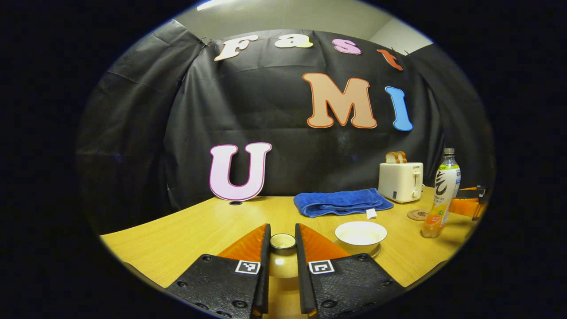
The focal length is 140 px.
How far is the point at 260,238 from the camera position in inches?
4.21

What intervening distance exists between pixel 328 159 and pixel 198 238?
0.59 meters

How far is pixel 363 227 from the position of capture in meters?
0.19

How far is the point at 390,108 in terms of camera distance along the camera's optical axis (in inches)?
22.40

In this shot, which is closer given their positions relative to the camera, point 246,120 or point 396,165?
point 396,165

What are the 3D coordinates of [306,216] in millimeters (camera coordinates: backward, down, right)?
(-398, 190, 66)

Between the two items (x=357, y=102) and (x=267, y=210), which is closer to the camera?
(x=267, y=210)

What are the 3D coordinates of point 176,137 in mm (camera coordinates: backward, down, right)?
(-591, -148, -577)

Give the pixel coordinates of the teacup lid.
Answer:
(282,242)

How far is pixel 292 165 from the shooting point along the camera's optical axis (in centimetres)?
64.5

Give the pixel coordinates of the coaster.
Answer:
(417,215)

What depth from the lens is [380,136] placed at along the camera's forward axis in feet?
1.94

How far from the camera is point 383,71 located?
1.803 ft

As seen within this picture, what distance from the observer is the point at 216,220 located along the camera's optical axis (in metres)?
0.34

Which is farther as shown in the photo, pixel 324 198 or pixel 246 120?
pixel 246 120

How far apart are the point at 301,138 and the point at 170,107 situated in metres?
0.78

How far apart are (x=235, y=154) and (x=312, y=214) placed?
0.47m

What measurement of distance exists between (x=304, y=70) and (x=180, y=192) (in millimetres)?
965

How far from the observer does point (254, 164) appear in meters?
0.63
